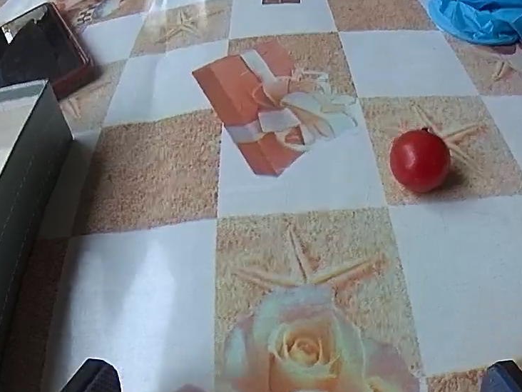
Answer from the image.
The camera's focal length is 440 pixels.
A graduated filter darkens the photo progressively toward its top edge. Which of the phone or the red fruit seen at x=418, y=160 gets darkened more? the phone
If this scene were split into depth-ordered layers for compositing, would the layer for the phone sit below the layer for the red fruit seen at x=418, y=160? yes
On a slide of this picture viewed from its reverse side, which way from the red fruit seen at x=418, y=160 is the phone, left or right? right
To push the dark-walled tray seen at x=11, y=206 off the farther of the photo's left and right edges, which side of it do I poke, right or left? left
If the camera may only move in a straight line, which of the phone or the red fruit seen at x=418, y=160 is the shorter trip to bump? the red fruit
In the camera image, the red fruit seen at x=418, y=160 is absent from which side of the phone: right or left? left
